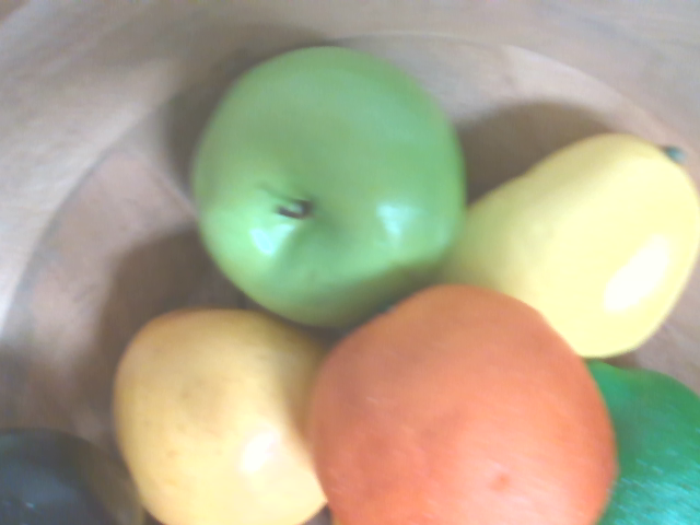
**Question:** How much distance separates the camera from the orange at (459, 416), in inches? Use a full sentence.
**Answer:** In camera coordinates, the orange at (459, 416) has a depth of 5.9 in.

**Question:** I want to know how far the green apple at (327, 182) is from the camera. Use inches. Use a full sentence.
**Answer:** The depth at the green apple at (327, 182) is 6.8 in.

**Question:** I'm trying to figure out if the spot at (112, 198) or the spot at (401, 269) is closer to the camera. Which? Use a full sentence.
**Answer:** Between the spot at (112, 198) and the spot at (401, 269), the lens is nearest to the spot at (401, 269).

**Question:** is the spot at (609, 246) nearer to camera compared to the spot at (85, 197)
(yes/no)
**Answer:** Yes.

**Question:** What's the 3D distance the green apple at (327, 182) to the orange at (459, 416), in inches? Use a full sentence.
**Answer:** Measured point to point, the green apple at (327, 182) and the orange at (459, 416) are 2.7 in apart.

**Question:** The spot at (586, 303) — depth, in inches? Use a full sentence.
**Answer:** The camera sees the spot at (586, 303) at a depth of 7.3 in.

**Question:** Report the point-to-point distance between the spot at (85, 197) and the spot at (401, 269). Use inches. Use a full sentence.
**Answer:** A straight line from the spot at (85, 197) to the spot at (401, 269) would be 4.1 in long.

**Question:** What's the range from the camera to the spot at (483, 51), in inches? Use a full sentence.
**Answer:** In this image, the depth of the spot at (483, 51) is roughly 8.1 in.

